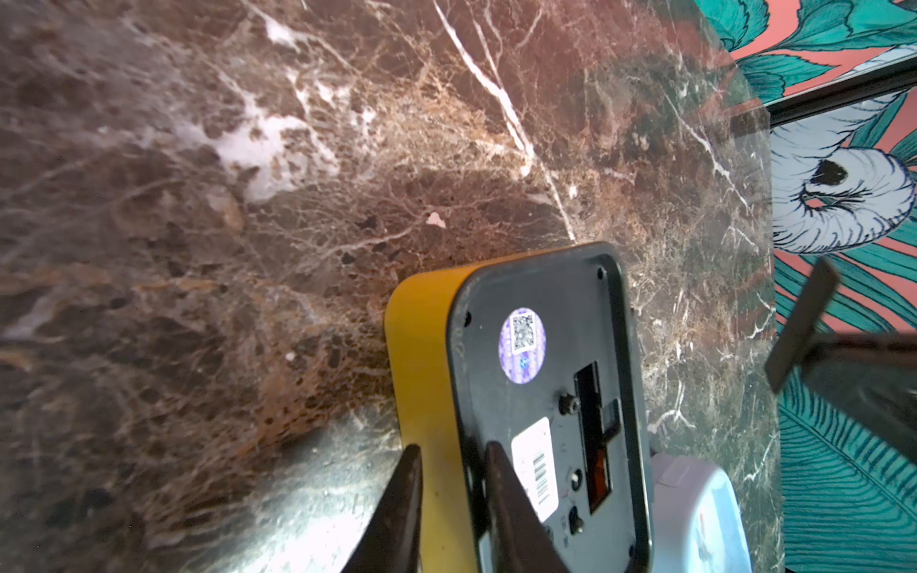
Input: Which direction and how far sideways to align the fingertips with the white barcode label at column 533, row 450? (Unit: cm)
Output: Right: 2.8 centimeters
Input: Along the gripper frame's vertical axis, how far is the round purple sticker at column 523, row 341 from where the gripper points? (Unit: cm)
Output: Up: 2.1 centimeters
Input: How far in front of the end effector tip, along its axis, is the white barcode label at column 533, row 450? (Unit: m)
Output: Around 0.011 meters
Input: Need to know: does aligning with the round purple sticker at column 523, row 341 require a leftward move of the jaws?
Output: No
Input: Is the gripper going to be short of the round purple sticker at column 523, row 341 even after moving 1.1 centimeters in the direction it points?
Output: Yes
